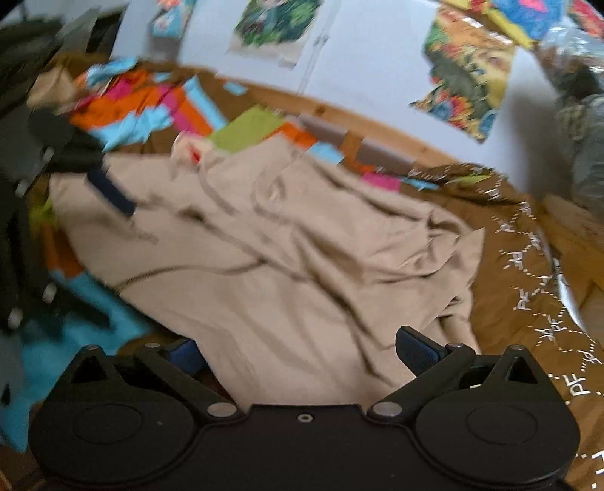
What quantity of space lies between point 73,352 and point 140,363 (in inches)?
3.95

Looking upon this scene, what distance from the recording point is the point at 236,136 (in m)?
0.544

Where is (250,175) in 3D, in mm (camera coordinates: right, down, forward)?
(-98, -150, 473)

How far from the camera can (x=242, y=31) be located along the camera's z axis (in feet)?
2.172

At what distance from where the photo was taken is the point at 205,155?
0.466 m

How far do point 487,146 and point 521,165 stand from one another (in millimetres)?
119

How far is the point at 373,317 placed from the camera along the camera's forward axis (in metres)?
0.257

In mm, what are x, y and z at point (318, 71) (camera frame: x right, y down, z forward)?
(34, -540, 674)

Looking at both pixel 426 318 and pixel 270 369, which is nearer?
pixel 270 369

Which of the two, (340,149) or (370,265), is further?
(340,149)

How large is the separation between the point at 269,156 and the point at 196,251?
332 millimetres

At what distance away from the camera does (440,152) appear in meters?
0.615

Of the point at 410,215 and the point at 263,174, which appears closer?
the point at 410,215

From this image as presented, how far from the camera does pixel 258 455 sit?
43 millimetres

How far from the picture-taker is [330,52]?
641 millimetres

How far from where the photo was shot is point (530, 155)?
0.569 metres

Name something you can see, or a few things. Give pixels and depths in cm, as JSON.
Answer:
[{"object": "beige garment", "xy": [286, 257], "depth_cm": 31.6}, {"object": "brown patterned cover", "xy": [529, 264], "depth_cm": 36.6}]

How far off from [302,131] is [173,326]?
1.999ft
